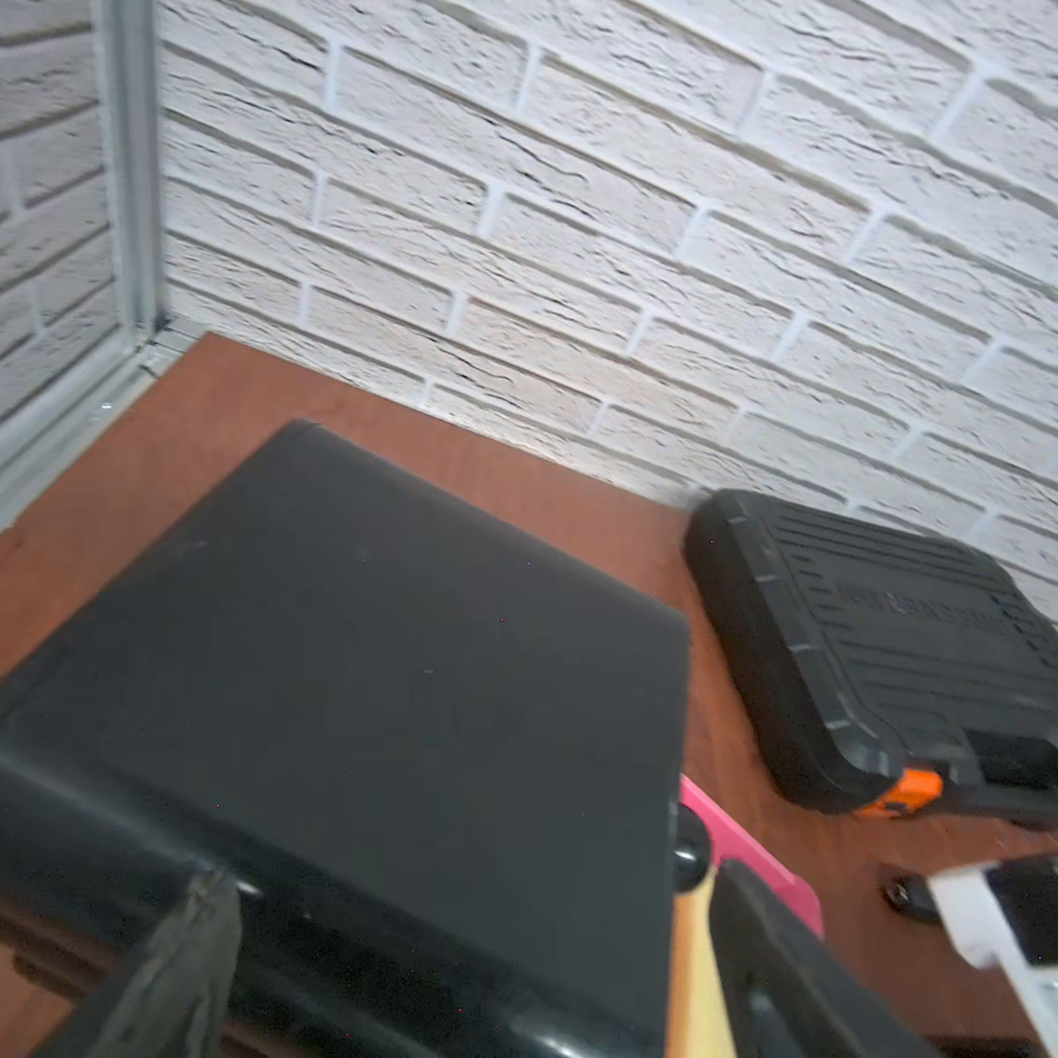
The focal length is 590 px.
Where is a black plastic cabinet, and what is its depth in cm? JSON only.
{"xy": [333, 686], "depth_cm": 15.5}
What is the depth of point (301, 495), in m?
0.199
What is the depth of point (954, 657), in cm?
47.7
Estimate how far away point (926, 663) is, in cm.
46.2
